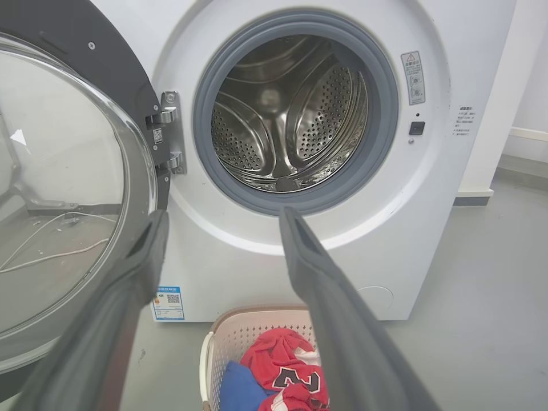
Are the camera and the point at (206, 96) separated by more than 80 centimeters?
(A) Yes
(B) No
(B) No
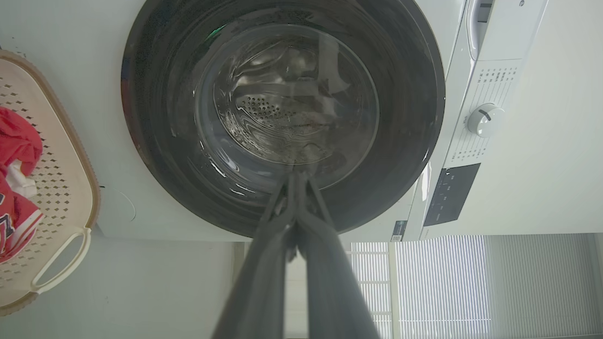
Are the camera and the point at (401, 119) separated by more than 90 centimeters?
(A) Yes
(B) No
(B) No
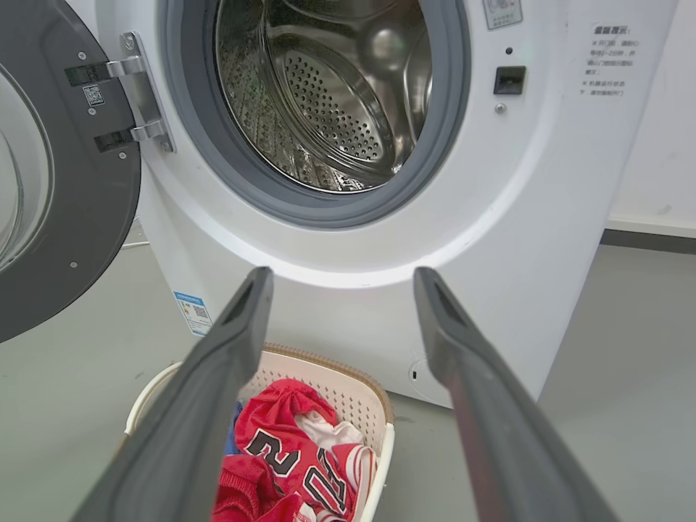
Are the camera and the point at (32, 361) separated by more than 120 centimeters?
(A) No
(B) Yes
(A) No
